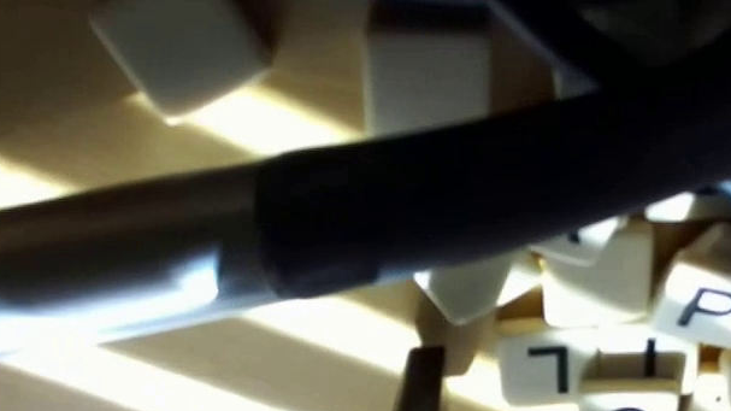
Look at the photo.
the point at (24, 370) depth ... 166 millimetres.
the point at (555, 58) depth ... 118 millimetres.
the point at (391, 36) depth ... 128 millimetres.
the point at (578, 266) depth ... 145 millimetres.
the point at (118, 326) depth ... 115 millimetres.
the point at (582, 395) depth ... 156 millimetres.
